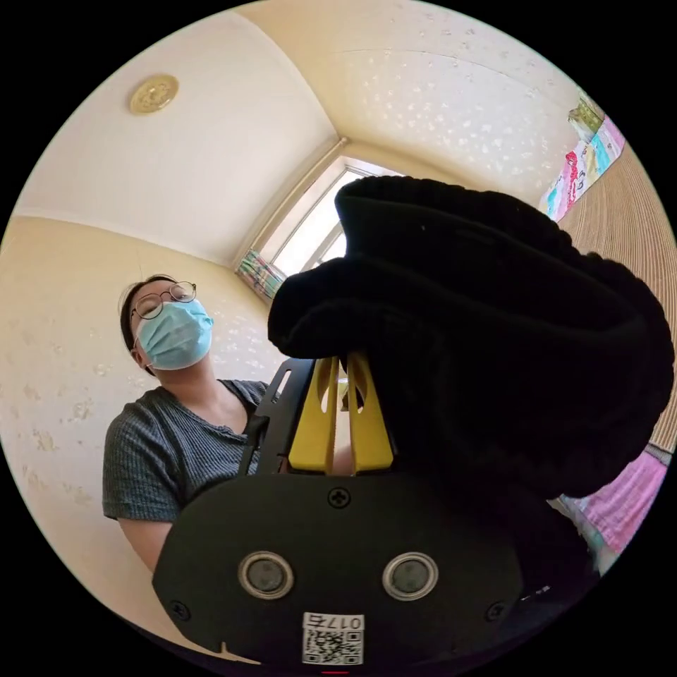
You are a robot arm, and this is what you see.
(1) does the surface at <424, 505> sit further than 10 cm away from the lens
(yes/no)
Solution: No.
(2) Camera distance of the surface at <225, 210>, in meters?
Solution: 1.776
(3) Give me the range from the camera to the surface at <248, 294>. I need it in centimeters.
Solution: 211.5
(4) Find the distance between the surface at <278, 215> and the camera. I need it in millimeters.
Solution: 2185
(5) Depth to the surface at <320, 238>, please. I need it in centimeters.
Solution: 227.3
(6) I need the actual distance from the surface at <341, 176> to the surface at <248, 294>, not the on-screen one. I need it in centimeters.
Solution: 203.1
